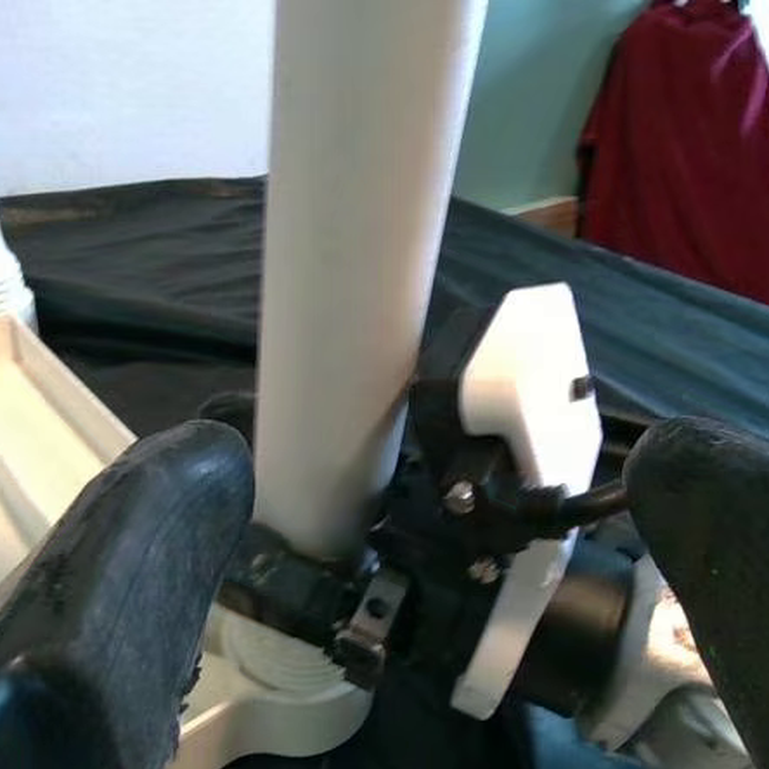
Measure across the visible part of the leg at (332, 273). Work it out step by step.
Real size ≈ 3.9 cm
Opposite edges: (261, 270), (431, 279)
Apparent size = √((431 − 261)² + (279 − 270)²) = 170 px
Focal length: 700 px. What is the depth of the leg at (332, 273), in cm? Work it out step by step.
Depth = focal length × real size / apparent size = 700 × 3.9 / 170 = 16.1 cm
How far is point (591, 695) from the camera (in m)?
0.182
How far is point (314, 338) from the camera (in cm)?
15.9
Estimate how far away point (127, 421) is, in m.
0.387
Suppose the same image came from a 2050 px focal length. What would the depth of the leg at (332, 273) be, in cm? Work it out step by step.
Depth = focal length × real size / apparent size = 2050 × 3.9 / 170 = 47.0 cm
